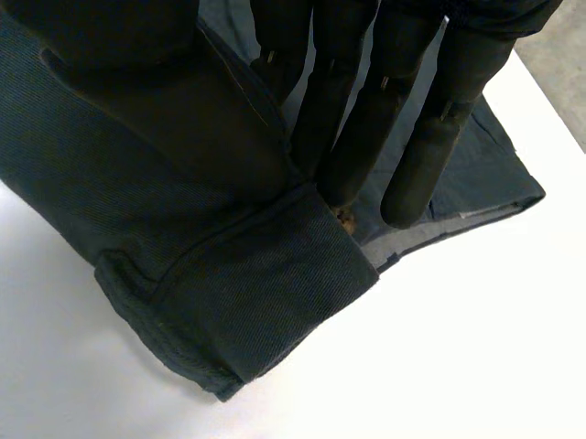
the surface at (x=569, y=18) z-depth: 0.57 m
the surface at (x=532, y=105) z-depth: 0.53 m
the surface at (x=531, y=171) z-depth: 0.40 m
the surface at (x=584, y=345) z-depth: 0.29 m
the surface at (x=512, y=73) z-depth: 0.55 m
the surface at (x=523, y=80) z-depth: 0.57 m
